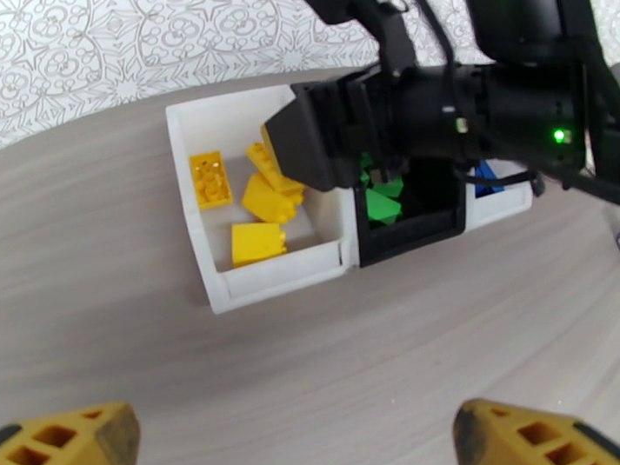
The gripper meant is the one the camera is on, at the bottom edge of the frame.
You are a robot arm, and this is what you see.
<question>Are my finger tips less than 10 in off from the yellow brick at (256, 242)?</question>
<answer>Yep</answer>
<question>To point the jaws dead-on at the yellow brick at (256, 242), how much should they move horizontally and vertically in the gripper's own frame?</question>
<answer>Left 1.1 in / down 1.6 in</answer>
